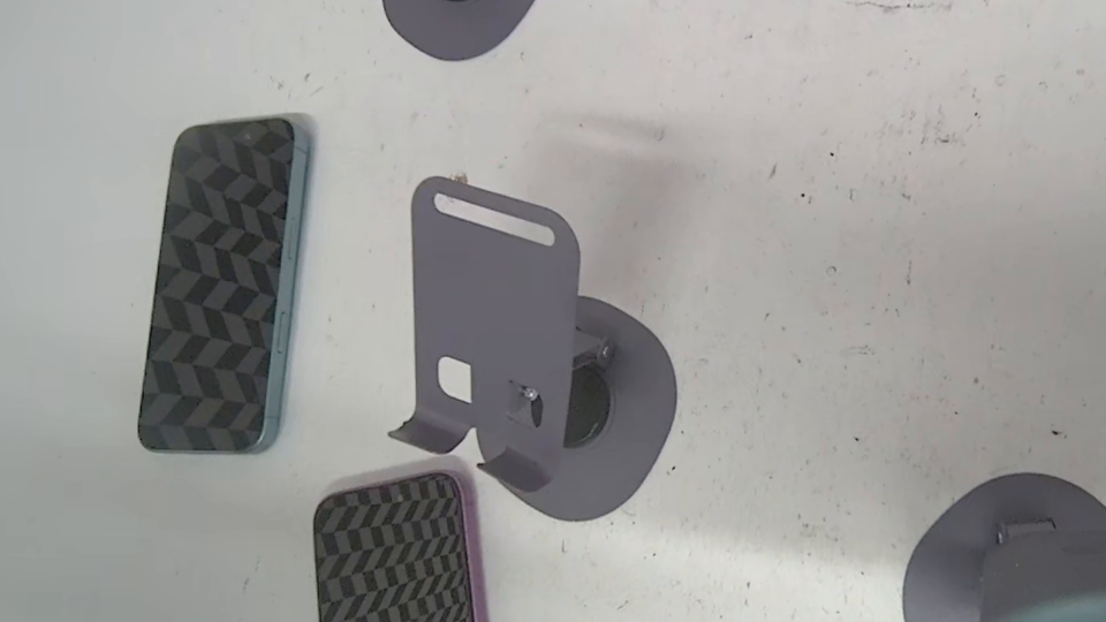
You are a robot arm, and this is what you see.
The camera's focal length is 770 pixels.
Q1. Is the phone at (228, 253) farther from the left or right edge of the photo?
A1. right

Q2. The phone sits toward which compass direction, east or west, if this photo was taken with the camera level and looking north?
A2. west

